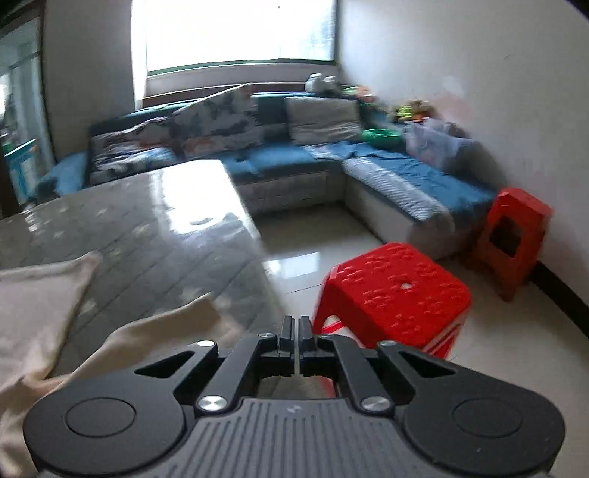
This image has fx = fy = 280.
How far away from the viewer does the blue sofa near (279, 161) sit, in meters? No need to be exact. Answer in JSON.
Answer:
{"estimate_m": 1.6}
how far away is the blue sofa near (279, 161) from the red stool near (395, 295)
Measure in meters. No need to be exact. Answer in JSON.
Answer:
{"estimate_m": 1.3}
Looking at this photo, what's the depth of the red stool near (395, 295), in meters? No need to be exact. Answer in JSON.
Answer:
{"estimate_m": 0.5}
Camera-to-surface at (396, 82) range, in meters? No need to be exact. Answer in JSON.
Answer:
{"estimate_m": 2.0}
